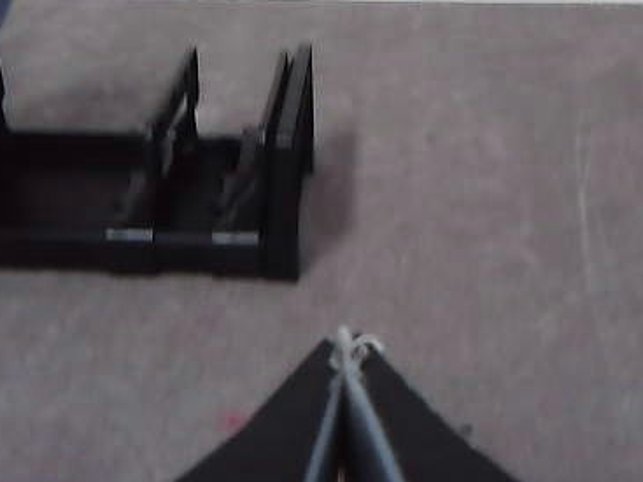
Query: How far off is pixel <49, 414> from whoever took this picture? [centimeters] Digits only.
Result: 31.3
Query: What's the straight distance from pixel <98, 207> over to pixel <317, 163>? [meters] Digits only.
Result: 0.130
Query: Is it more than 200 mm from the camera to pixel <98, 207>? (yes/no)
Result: yes
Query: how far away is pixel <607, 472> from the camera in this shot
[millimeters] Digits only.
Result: 287
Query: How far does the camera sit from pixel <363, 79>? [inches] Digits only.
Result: 22.7
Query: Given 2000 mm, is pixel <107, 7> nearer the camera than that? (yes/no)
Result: yes
